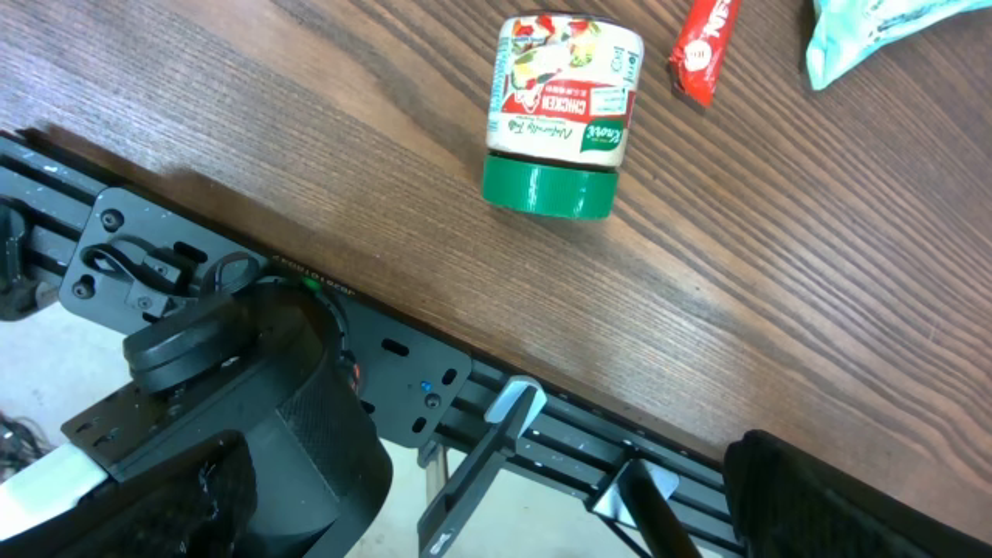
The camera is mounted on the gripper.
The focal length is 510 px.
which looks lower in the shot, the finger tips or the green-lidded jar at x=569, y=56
the finger tips
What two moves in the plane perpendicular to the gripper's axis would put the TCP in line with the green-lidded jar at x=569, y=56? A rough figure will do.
right by 3 cm and up by 6 cm
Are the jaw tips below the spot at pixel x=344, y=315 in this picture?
yes
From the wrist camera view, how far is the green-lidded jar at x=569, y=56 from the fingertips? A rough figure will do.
approx 17 cm
